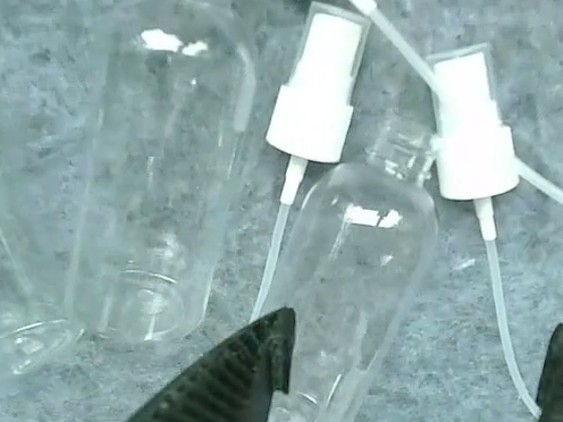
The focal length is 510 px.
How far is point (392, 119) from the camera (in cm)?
16.0
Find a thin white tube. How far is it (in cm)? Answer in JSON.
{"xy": [542, 183], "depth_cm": 16.2}
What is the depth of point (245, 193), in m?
0.17
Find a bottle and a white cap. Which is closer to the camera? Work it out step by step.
Bottle: at (170, 146), depth ≈ 16.7 cm
White cap: at (476, 158), depth ≈ 14.3 cm
Compare the depths: 14.3 < 16.7
Answer: white cap
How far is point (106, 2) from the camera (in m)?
0.15
